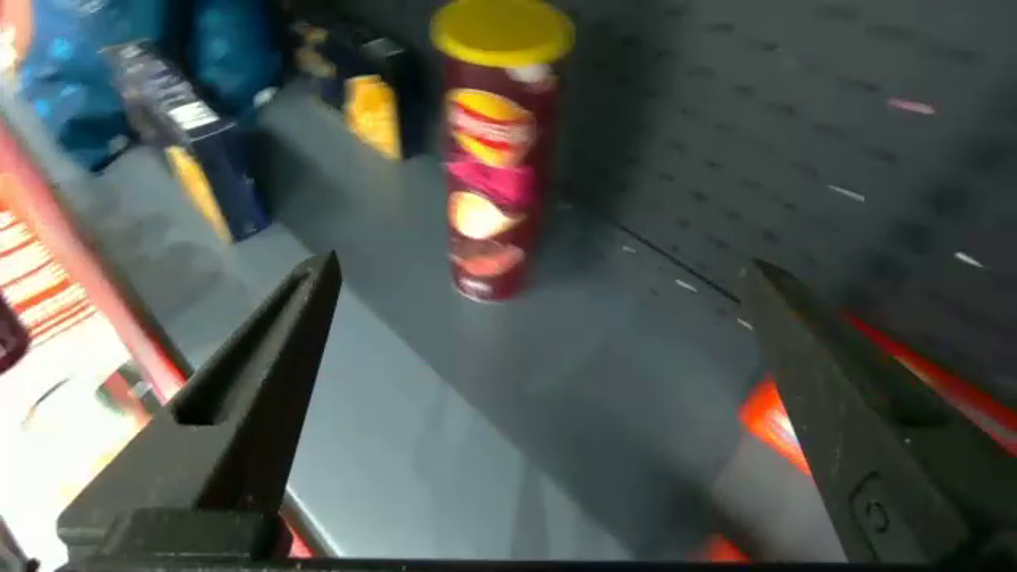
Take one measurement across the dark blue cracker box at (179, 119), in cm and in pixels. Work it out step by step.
Actual span ≈ 19.9 cm
Opposite edges: (120, 44), (264, 226)
Span in the image = √((264 - 120)² + (226 - 44)²) = 232 px
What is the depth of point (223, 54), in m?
0.530
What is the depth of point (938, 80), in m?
0.246
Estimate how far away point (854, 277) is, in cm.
32.3
